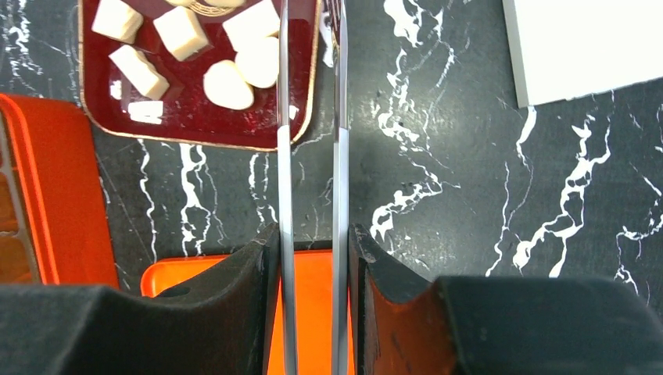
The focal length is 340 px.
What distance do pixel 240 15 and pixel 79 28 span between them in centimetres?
11.5

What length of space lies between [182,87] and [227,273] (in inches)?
8.25

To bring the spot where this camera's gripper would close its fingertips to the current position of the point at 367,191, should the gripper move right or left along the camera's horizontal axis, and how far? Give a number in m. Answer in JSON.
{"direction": "right", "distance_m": 0.034}

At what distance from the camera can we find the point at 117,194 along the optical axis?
273 millimetres

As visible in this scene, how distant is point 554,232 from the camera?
0.245 meters

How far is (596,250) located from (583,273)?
19 millimetres

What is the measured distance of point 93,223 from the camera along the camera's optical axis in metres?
0.262

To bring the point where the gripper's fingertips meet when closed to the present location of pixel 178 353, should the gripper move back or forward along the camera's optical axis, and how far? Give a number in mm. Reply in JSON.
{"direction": "back", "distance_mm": 101}

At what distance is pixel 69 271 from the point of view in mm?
240

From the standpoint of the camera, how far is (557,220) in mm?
244

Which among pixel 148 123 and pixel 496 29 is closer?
pixel 496 29

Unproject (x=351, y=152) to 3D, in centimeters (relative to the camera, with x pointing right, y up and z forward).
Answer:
(1.4, 2.8, 25.0)

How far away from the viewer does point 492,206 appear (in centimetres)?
24.7

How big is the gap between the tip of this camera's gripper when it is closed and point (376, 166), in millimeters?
114

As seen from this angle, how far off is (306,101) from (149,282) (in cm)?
19.1

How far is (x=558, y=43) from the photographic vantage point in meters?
0.210

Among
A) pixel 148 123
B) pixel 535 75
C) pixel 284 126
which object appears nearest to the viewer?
pixel 284 126

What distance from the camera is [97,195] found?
0.878ft

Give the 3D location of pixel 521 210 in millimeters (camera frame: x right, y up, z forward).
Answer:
(138, -14, 245)

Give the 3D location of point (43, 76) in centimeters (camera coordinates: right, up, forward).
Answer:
(-22.7, 9.0, 26.3)

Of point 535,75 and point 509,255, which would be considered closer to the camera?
point 535,75

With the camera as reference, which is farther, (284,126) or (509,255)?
(509,255)

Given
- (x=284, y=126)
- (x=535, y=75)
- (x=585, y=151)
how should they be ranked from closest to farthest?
(x=284, y=126) < (x=535, y=75) < (x=585, y=151)

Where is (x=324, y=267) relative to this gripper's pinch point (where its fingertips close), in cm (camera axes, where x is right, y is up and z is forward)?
(0.2, -4.1, 11.1)

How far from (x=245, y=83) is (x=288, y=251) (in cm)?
14.6

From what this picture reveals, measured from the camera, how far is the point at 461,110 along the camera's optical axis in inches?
9.38

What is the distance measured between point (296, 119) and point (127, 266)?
0.622ft
